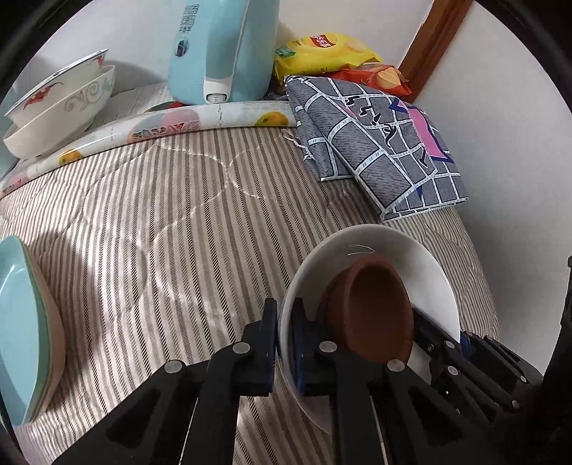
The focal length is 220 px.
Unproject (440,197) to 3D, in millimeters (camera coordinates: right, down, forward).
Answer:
(228, -74, 252)

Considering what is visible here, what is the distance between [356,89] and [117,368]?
0.358 m

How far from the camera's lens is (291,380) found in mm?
80

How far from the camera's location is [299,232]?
182mm

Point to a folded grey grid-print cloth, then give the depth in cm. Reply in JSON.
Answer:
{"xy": [376, 143], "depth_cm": 16.7}

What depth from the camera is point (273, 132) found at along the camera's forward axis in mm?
235

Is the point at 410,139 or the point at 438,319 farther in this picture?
the point at 410,139

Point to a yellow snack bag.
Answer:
[322, 49]

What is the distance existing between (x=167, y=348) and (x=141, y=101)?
1.096ft

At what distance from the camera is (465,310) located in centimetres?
19.8

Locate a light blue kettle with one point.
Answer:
(221, 49)

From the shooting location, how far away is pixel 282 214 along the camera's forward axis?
0.611ft

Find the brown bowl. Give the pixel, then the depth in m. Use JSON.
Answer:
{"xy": [371, 315], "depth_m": 0.124}

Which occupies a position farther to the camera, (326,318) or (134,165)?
(134,165)

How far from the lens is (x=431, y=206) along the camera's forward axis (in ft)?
0.825

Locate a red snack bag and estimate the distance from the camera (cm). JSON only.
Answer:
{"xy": [379, 76], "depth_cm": 22.9}

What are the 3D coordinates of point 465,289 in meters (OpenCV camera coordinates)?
(0.242, 0.053, 0.213)

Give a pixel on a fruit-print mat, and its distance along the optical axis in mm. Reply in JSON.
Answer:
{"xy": [172, 122], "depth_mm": 181}

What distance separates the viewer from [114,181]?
159 mm

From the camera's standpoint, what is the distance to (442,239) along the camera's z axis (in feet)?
0.777

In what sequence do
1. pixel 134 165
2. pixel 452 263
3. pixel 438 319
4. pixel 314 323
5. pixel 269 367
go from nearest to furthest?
pixel 269 367 < pixel 314 323 < pixel 438 319 < pixel 134 165 < pixel 452 263

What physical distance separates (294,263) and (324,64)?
0.298 meters

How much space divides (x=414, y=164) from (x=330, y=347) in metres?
0.263
